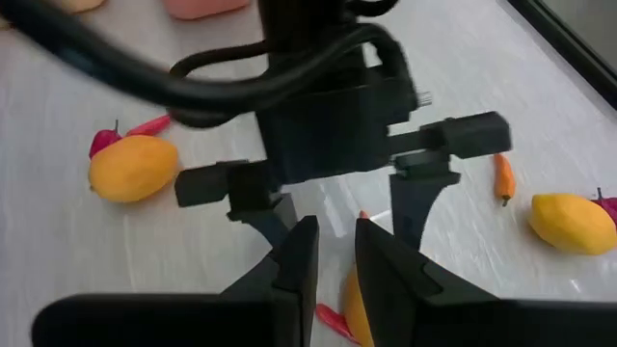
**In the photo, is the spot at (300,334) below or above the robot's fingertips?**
below

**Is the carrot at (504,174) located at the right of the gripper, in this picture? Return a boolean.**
true

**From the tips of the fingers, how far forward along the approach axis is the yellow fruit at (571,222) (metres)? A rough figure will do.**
0.15 metres

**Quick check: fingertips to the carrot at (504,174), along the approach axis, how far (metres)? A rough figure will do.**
0.21 metres

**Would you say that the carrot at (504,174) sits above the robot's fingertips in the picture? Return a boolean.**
true

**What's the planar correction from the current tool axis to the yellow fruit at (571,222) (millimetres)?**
221 millimetres right, then 78 millimetres down

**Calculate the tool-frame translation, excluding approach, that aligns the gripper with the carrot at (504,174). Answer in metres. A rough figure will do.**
0.19 metres right, then 0.06 metres down

